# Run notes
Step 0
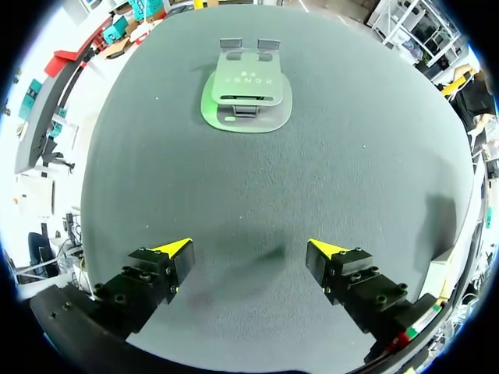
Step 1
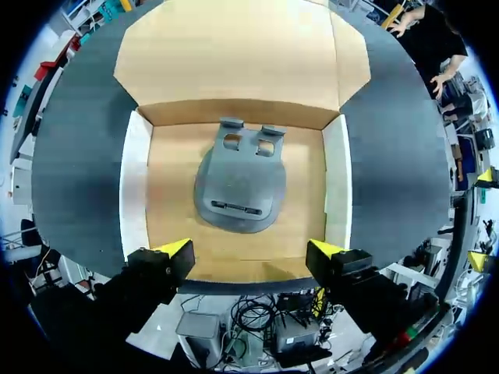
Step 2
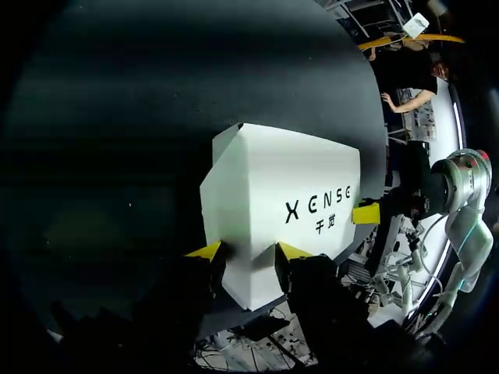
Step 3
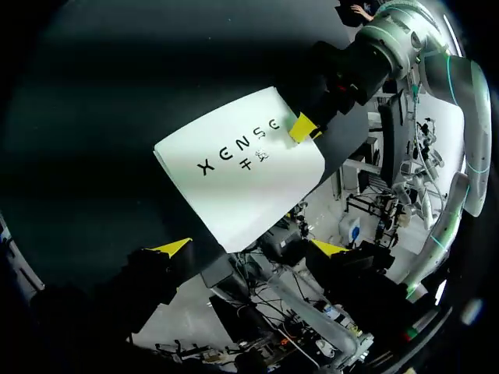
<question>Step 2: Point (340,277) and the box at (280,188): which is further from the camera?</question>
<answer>As for point (340,277) and the box at (280,188), the farther away is point (340,277).</answer>
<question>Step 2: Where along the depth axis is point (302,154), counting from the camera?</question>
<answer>In camera coordinates, point (302,154) has a depth of 4.6in.</answer>
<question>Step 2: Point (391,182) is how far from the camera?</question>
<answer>The range from the camera to point (391,182) is 116.7in.</answer>
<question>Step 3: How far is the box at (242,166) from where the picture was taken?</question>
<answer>Looking through the camera, the box at (242,166) is about 7.4in away.</answer>
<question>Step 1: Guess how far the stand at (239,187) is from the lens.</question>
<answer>The stand at (239,187) lies at roughly 5.2in from the camera.</answer>
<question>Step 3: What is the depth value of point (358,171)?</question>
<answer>The camera is separated from point (358,171) by 57.7in.</answer>
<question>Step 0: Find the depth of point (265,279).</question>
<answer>The z-distance from the camera to point (265,279) is 4.6in.</answer>
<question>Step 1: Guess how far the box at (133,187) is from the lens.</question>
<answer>The box at (133,187) appears at a camera distance of 5.2in.</answer>
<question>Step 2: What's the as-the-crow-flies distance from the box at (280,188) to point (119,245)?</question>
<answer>A string stretched from the box at (280,188) to point (119,245) would measure 5.0in.</answer>
